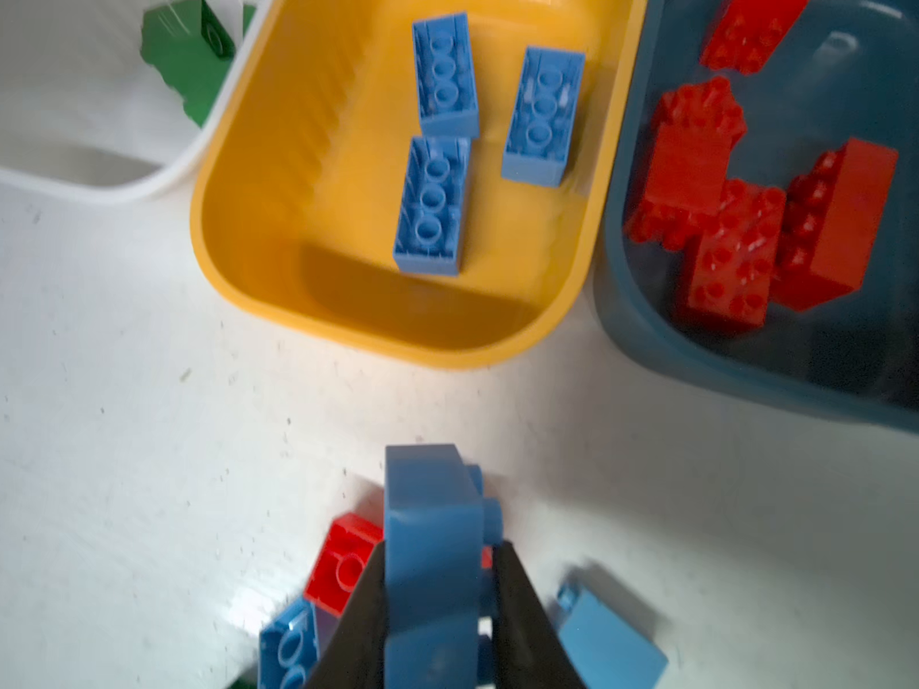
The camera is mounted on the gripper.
Which one is more distant from the lens: the red lego at (837, 199) or the yellow tub? the yellow tub
What width must the gripper clear to close on the long blue brick at (539, 139)? Measure in mm. 31 mm
What's the camera's distance to the long blue brick at (539, 139)? Measure in mm. 199 mm
